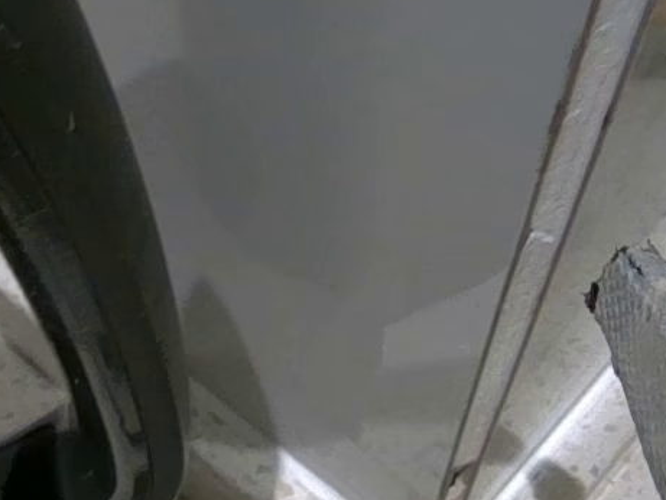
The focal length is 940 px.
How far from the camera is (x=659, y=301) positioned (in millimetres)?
126

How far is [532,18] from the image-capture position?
101 millimetres

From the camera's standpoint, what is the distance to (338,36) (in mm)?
119

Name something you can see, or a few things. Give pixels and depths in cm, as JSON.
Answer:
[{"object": "black electric kettle", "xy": [52, 162], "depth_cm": 9.6}]

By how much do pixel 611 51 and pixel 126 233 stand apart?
0.055 meters

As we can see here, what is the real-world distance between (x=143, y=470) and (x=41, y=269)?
52mm

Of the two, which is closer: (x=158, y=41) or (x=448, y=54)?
(x=448, y=54)

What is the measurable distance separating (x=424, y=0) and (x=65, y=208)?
0.147ft

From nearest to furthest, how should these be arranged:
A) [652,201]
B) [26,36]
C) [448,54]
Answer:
[26,36], [448,54], [652,201]

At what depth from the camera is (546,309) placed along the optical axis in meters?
0.144

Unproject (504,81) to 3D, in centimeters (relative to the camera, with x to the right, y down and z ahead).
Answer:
(1.8, -1.8, 10.9)

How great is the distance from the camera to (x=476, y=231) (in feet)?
0.418

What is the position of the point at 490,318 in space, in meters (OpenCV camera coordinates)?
(0.021, 0.010, 0.138)

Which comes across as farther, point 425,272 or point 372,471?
point 372,471

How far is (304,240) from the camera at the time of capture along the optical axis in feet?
0.507

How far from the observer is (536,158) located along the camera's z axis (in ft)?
0.372

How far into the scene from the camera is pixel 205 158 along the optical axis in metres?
0.159

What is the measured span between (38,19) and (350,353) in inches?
3.82
